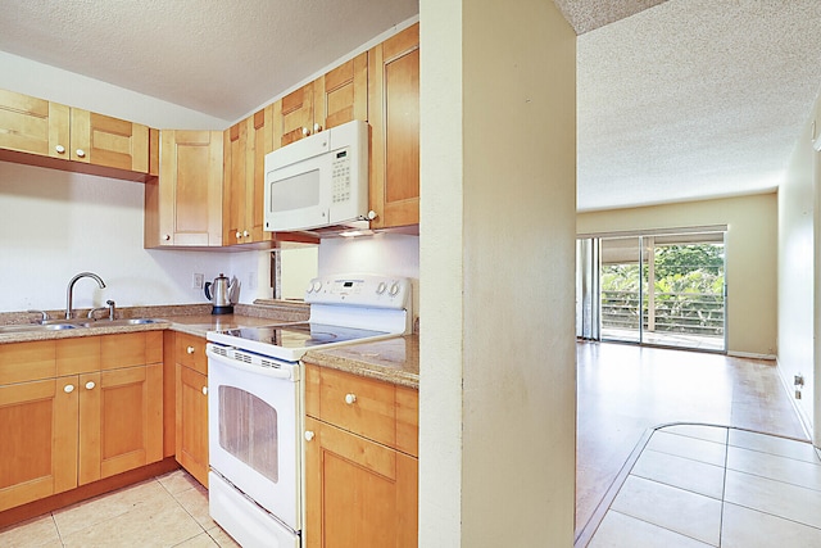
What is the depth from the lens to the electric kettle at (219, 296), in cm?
301.6
